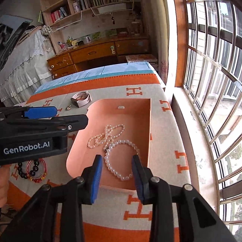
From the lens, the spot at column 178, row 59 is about 72.2 centimeters away.
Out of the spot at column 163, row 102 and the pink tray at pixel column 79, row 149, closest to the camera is the pink tray at pixel column 79, row 149.
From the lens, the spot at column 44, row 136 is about 6.5 centimeters away.
